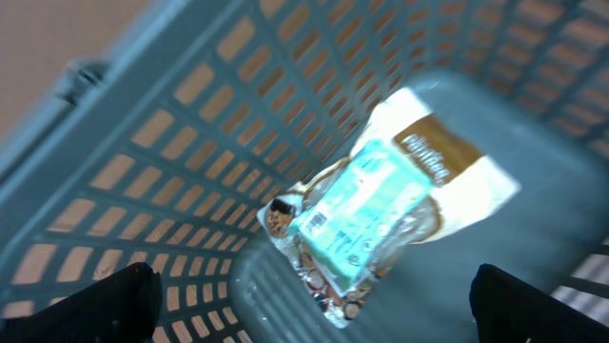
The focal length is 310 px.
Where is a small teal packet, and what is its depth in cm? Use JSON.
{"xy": [382, 186], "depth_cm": 28.1}
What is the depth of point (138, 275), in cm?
8.5
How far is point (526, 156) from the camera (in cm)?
30.0
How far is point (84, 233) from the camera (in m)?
0.20
